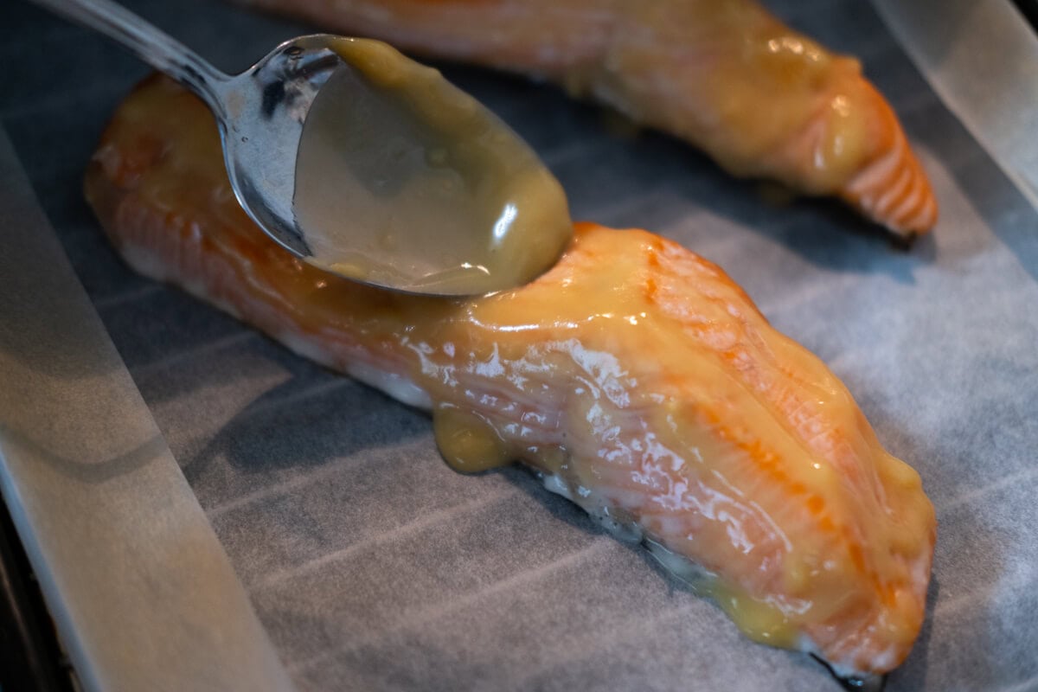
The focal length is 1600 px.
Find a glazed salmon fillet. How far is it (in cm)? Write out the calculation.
Position in the image: (578, 395)
Edges: (99, 152), (927, 563)
Span in pixels = √((927 - 99)² + (563 - 152)²) = 924 px
Real span ≈ 15.5 cm
Distance from the camera = focal length · real span / span in pixels = 1600 · 15.5 / 924 = 26.8 cm
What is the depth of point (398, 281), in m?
0.28
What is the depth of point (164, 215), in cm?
29.4
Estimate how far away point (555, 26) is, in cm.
33.2
